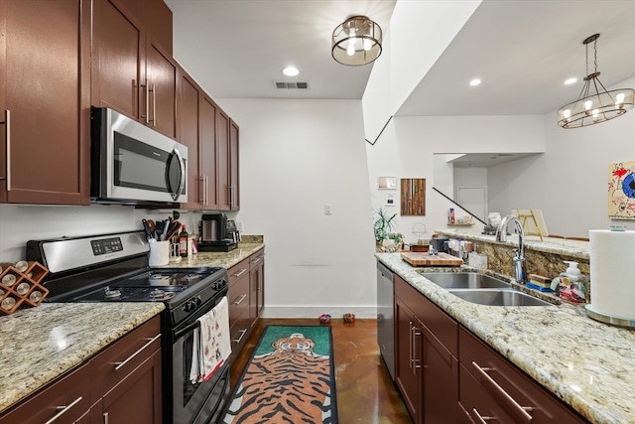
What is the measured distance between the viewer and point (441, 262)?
194cm

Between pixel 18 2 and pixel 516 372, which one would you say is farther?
pixel 18 2

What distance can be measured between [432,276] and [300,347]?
145 centimetres

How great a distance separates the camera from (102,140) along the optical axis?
3.95ft

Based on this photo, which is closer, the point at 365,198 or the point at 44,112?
the point at 44,112

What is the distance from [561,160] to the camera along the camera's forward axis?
185 inches

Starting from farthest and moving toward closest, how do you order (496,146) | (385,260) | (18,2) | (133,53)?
(496,146) → (385,260) → (133,53) → (18,2)

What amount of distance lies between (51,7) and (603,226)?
237 inches

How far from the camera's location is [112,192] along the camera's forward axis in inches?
49.1

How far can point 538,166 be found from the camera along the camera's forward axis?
517cm

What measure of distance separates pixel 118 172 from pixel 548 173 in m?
6.15

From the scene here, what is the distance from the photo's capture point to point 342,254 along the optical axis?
3.46 m

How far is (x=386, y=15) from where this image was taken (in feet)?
6.51

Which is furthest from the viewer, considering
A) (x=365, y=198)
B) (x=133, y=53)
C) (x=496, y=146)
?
(x=496, y=146)

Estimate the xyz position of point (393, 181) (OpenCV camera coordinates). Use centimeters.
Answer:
(128, -52, 483)

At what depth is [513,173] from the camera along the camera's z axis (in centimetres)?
598

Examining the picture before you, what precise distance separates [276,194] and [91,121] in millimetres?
2292

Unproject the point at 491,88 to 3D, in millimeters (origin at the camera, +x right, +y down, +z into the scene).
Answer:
(2354, -1663, 3867)

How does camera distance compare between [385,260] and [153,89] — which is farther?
[385,260]

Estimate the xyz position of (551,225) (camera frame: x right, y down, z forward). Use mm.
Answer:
(4117, 245, 5039)

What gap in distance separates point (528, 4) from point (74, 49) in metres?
3.01

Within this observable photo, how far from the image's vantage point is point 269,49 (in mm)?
2328

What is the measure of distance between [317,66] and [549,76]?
3.11 m
